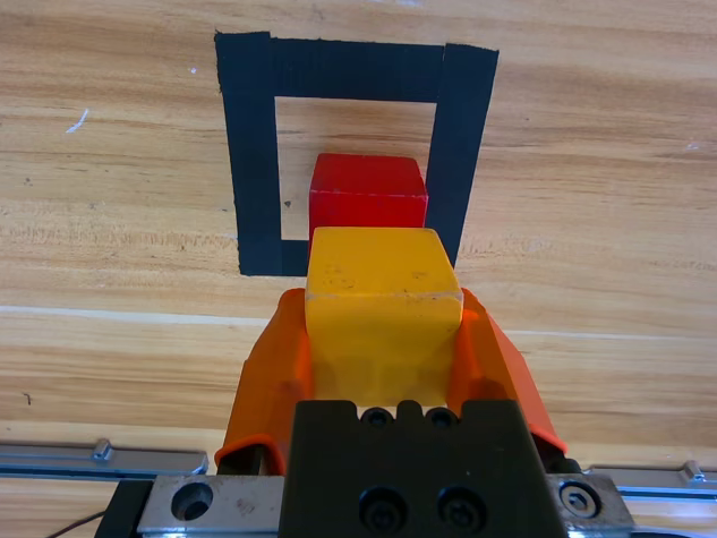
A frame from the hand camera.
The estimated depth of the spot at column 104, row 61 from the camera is 164 millimetres.
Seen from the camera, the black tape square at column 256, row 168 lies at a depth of 186 millimetres.
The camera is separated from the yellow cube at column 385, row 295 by 113 millimetres.
